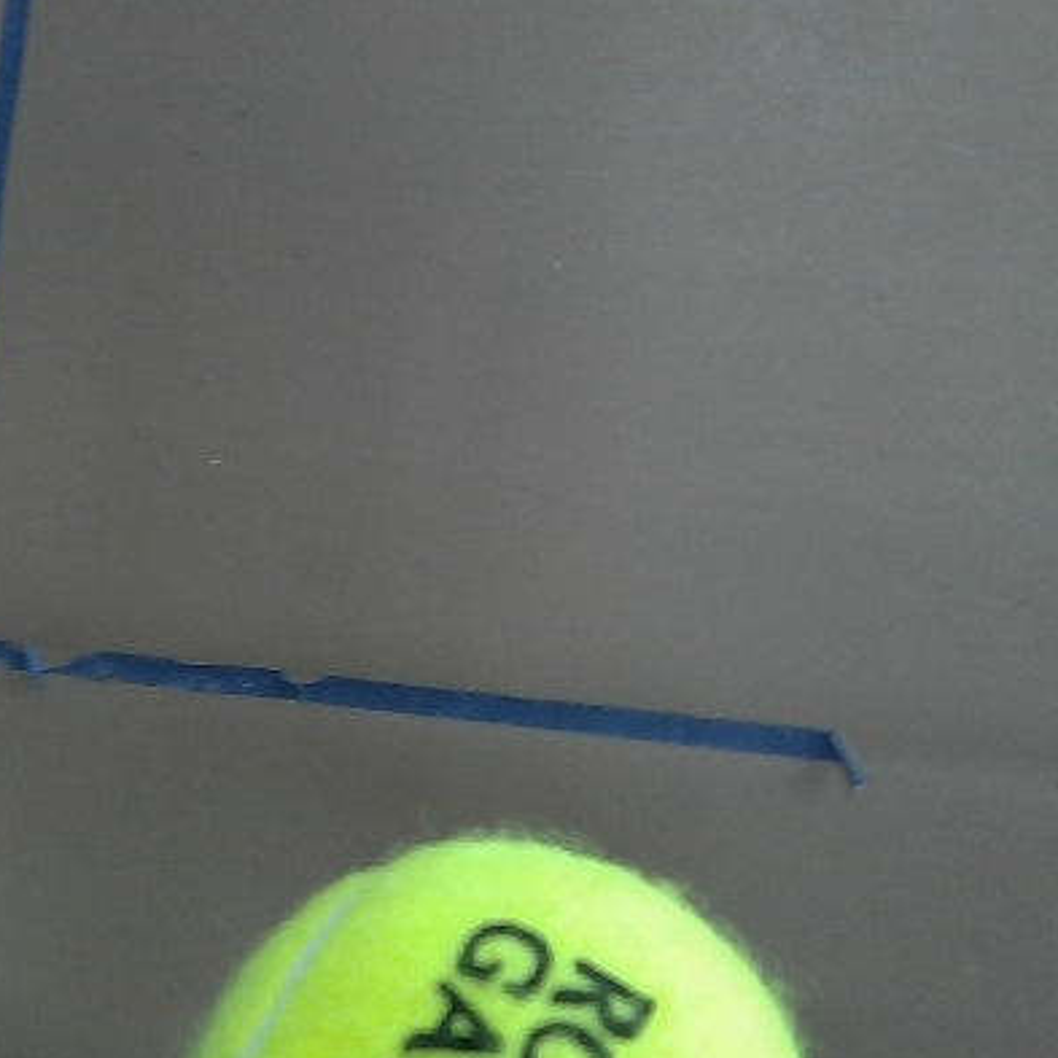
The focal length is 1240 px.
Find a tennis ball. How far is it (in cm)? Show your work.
Position in the image: (488, 983)
Endpoints: (230, 983), (765, 983)
Size in pixels = 765 − 230 = 535 px
True size ≈ 6.3 cm
Depth = focal length × true size / size in pixels = 1240 × 6.3 / 535 = 14.6 cm
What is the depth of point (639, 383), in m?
0.422
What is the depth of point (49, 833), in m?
0.422
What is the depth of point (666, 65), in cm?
43.6
